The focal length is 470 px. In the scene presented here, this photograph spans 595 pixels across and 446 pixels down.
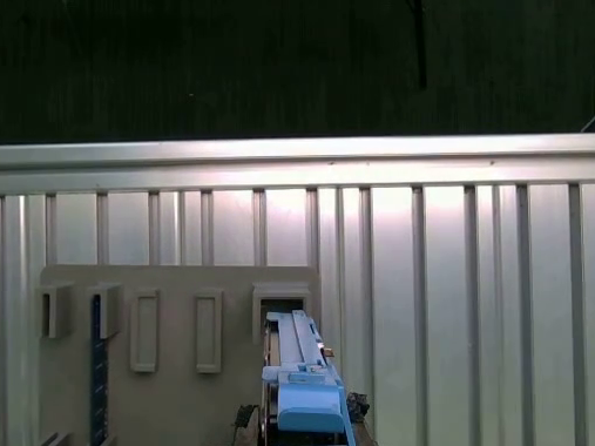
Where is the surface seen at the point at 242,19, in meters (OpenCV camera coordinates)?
(-0.140, -0.514, 1.171)

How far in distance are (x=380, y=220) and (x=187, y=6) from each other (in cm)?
103.6

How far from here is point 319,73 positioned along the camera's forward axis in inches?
46.27

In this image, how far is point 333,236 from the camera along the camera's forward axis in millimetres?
351

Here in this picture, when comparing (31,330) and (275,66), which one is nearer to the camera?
(31,330)

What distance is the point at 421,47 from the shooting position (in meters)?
1.136

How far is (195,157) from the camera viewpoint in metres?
0.344

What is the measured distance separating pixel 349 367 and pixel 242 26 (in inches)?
40.78

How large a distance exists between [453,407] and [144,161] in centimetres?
29.6

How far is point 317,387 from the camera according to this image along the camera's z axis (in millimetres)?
133

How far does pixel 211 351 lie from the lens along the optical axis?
1.074 feet

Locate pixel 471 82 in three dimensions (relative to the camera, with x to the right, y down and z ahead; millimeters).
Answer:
(436, -353, 1195)

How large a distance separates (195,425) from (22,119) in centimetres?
110.2

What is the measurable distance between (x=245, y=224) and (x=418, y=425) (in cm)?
19.9

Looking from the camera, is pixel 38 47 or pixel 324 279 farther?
pixel 38 47

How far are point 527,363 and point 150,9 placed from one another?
1167 mm

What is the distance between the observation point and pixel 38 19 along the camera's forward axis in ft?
3.765

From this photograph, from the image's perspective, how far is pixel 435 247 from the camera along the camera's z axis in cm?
35.5

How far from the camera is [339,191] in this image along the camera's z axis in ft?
1.158

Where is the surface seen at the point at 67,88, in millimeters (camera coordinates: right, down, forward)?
(-584, -342, 1147)
